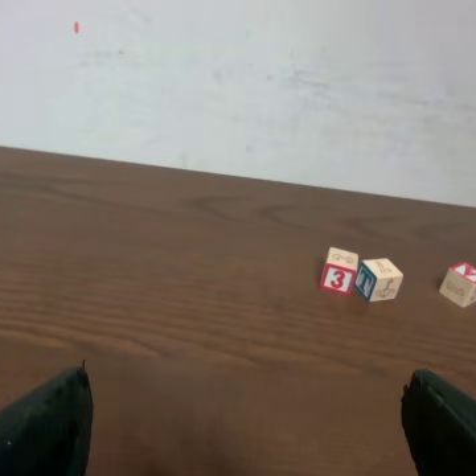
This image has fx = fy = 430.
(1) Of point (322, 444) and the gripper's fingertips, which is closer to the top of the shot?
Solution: the gripper's fingertips
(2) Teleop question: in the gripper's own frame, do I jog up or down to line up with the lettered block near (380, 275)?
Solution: down
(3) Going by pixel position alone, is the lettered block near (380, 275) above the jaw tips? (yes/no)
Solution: yes
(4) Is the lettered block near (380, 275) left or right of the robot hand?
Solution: right
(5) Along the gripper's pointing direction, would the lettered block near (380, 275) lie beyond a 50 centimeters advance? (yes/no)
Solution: no
